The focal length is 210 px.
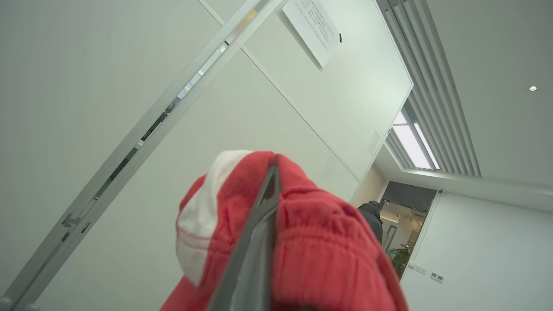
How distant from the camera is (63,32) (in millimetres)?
512

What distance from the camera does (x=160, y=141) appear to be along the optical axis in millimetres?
671

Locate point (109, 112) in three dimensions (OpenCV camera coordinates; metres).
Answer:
(-0.474, -0.121, 0.591)

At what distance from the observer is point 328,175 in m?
1.116

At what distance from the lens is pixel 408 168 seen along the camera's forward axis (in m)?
3.756

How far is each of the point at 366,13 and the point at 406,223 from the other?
4094 mm

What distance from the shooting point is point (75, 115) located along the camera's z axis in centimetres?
54.9

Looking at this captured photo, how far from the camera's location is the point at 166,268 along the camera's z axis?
2.348ft

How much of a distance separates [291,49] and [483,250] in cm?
378.6

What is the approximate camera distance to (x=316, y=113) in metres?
1.032

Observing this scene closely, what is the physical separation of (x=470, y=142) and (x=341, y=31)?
8.100ft

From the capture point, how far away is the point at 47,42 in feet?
1.628

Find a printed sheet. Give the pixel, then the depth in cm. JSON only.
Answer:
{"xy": [314, 28], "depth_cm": 95.1}

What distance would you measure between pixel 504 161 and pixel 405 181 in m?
1.847

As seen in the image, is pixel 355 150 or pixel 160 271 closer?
pixel 160 271

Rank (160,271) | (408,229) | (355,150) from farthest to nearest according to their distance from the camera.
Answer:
(408,229) > (355,150) > (160,271)

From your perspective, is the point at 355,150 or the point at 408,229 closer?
the point at 355,150

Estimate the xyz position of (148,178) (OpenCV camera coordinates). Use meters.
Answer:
(-0.403, 0.073, 0.664)
